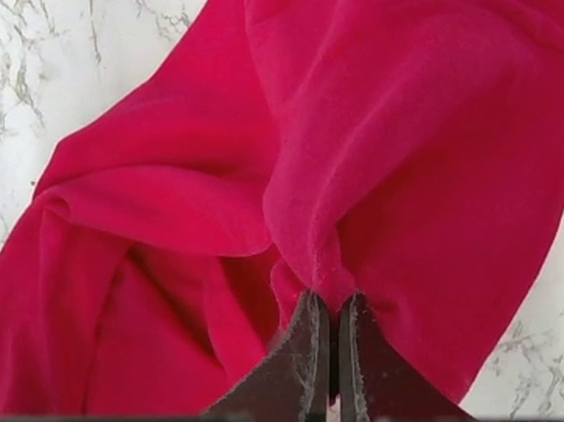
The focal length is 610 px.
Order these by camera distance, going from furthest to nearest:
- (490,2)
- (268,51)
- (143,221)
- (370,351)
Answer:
1. (143,221)
2. (268,51)
3. (490,2)
4. (370,351)

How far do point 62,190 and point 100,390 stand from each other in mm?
133

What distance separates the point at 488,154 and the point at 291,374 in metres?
0.17

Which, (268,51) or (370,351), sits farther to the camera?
(268,51)

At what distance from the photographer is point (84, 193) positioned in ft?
1.25

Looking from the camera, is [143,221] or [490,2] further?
[143,221]

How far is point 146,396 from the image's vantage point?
0.40m

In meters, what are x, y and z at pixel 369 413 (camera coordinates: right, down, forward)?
(0.011, 0.026, 0.076)

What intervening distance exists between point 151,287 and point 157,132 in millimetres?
98

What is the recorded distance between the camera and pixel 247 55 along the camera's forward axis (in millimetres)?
360

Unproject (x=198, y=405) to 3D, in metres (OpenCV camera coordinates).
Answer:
(-0.051, 0.120, 0.379)

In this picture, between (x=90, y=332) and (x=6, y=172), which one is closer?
(x=90, y=332)

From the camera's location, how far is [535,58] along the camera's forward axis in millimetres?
266

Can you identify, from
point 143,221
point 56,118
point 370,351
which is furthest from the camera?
point 56,118

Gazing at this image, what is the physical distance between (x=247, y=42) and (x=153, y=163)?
0.09 m

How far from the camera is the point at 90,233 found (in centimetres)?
39.2

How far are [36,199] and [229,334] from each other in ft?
0.52

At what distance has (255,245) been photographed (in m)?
0.33

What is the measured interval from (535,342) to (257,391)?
0.27 metres

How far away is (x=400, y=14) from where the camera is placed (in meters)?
0.24

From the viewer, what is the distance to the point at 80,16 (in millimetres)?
446

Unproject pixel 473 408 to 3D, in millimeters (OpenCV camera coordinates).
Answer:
(105, 110, 324)

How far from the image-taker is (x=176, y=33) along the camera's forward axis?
0.41 metres
